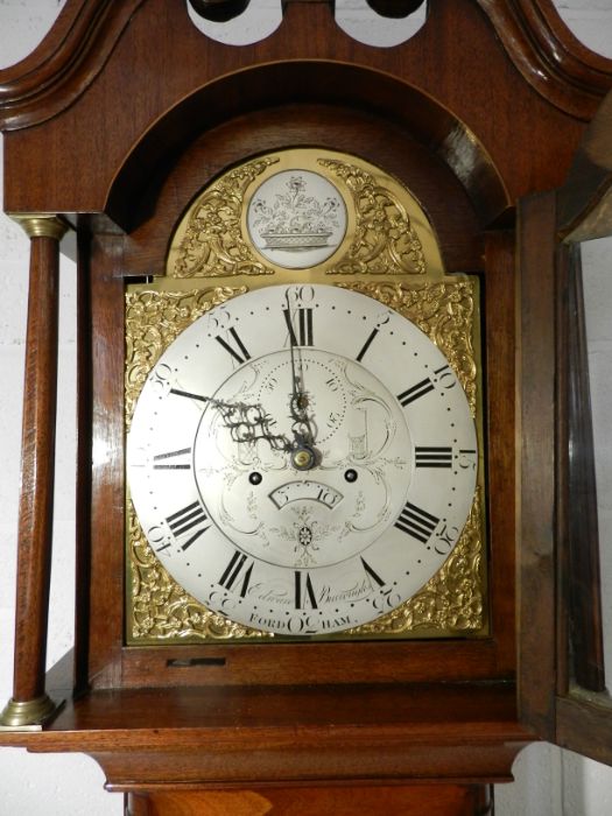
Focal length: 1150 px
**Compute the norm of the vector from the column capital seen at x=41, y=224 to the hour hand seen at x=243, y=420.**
Around 0.231 m, point to point.

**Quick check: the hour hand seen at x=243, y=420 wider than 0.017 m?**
yes

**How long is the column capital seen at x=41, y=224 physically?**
Around 0.047 m long.

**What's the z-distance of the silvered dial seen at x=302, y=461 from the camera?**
About 0.963 m.

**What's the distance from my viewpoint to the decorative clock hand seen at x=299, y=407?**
That's 0.975 m.

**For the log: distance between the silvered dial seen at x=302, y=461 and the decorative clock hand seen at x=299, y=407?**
The distance is about 0.047 m.

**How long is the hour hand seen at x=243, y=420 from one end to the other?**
Around 0.114 m, longest side.

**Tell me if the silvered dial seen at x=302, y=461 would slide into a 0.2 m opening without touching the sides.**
no

